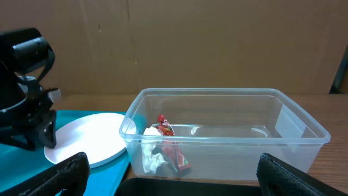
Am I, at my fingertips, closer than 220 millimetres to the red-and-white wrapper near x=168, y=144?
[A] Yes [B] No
A
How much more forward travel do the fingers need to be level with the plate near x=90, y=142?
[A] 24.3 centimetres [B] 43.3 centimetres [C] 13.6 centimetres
A
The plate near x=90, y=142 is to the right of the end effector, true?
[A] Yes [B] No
B
